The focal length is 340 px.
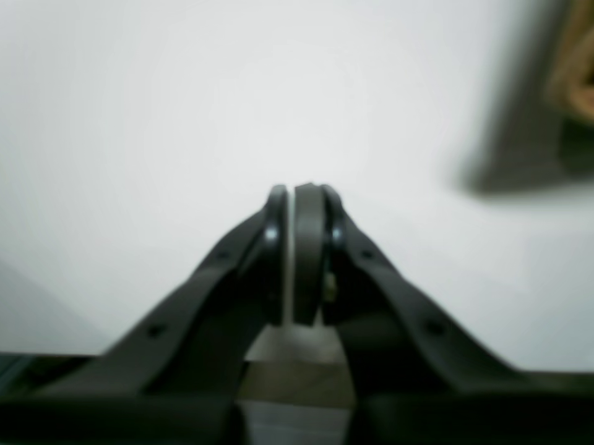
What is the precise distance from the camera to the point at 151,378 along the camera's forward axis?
52 millimetres

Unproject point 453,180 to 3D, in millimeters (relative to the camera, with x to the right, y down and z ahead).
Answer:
(49, -13, 105)

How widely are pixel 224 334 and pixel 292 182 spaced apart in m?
0.059

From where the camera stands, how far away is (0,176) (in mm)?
149

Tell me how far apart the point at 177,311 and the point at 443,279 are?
0.310 feet

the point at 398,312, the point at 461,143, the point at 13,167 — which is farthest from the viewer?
the point at 13,167

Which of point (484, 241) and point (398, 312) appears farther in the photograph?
point (484, 241)

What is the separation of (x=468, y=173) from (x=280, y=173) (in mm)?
60

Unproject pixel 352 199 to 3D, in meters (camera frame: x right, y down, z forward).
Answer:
(0.019, -0.008, 0.117)

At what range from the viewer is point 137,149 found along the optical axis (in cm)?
12.5

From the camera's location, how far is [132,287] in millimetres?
162

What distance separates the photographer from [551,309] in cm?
11.7

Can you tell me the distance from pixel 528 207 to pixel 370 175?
0.049 metres

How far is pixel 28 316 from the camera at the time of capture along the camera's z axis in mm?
194

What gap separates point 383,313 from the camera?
7.0cm

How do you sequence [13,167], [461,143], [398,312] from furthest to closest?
[13,167]
[461,143]
[398,312]

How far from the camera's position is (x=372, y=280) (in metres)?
0.076

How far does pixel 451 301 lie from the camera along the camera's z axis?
0.125 meters

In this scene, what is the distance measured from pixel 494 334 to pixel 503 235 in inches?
1.74

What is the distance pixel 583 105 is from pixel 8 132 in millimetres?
196

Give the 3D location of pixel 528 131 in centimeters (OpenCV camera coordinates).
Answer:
(6.5, -2.5, 9.3)
